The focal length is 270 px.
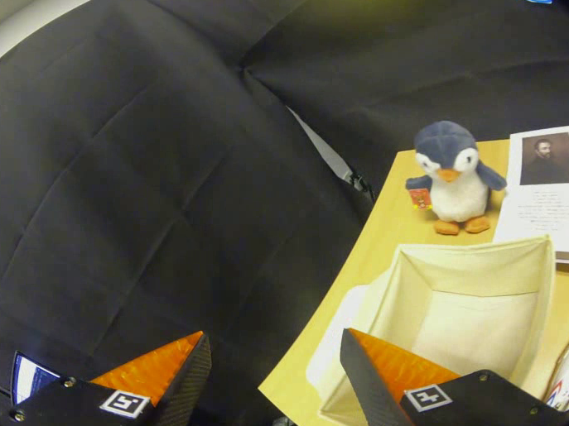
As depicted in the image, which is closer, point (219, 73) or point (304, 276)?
point (219, 73)

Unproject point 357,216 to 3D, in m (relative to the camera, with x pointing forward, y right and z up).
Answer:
(1.171, 0.322, -0.014)

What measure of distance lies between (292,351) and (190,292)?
39.3 cm

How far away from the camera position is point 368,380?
3.59 inches

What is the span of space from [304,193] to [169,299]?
0.64 meters

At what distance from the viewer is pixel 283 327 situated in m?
0.98

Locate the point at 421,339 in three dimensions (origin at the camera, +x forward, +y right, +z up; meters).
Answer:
(0.351, 0.223, -0.228)

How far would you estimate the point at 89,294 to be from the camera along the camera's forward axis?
0.59m

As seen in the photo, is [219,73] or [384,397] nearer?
[384,397]

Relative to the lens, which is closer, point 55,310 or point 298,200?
point 55,310

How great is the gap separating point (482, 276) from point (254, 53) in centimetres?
92.2

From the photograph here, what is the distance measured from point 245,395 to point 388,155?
1.21m

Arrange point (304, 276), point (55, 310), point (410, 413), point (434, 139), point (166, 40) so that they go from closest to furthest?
point (410, 413), point (434, 139), point (55, 310), point (166, 40), point (304, 276)

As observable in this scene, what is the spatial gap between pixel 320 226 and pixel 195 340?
960 millimetres

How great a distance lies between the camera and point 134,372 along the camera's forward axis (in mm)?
82

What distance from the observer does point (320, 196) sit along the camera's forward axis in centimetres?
105.6

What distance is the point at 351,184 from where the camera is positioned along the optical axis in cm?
116.7

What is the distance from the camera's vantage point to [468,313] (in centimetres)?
32.1

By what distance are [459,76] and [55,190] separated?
106.1 cm

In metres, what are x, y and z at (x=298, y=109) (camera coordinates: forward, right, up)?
(0.931, 0.054, 0.436)

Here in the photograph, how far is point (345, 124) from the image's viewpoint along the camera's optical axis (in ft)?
2.86

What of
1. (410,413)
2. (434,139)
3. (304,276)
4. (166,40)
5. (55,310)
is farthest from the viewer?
(304,276)

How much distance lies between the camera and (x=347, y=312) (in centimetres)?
53.1
